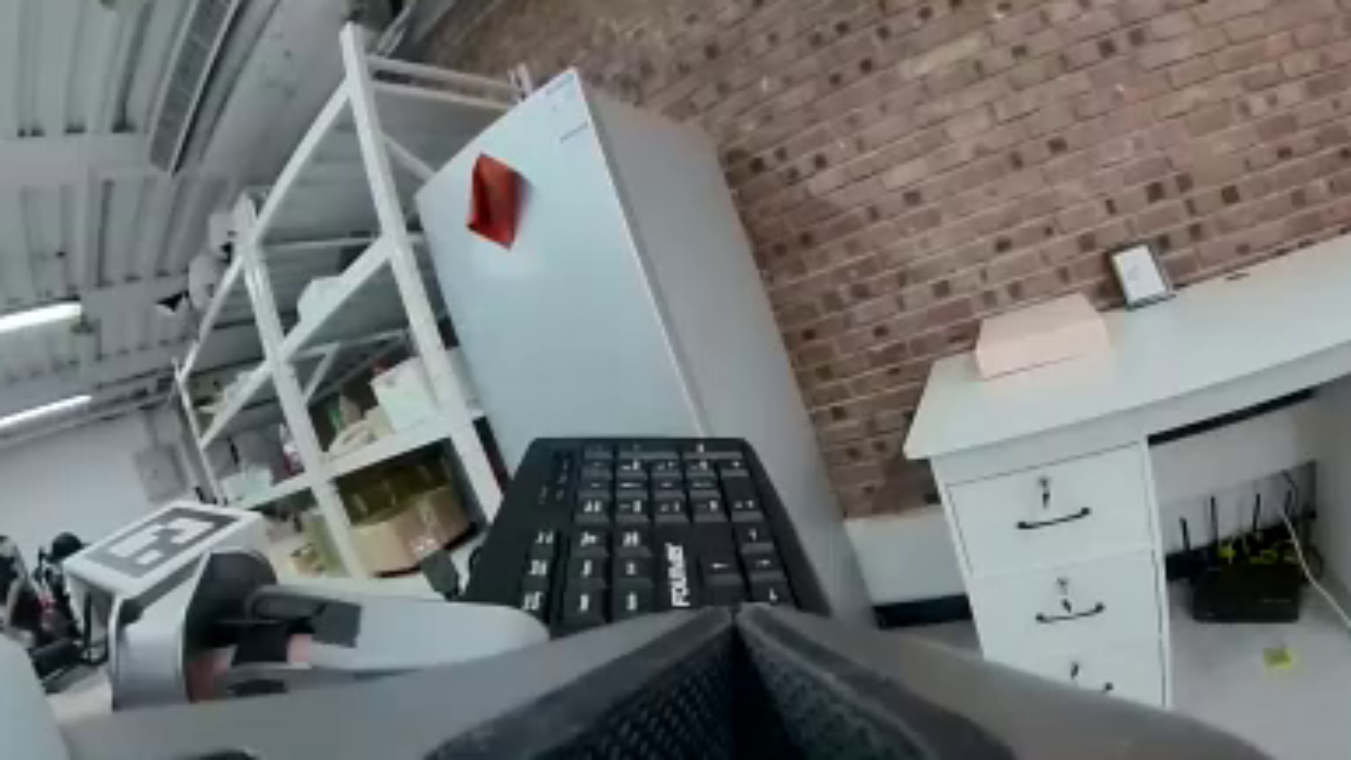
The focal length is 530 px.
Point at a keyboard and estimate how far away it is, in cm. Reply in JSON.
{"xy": [610, 530], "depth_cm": 24.5}
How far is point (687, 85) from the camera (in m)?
1.422
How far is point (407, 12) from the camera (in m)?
1.606
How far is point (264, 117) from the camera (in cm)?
167.4
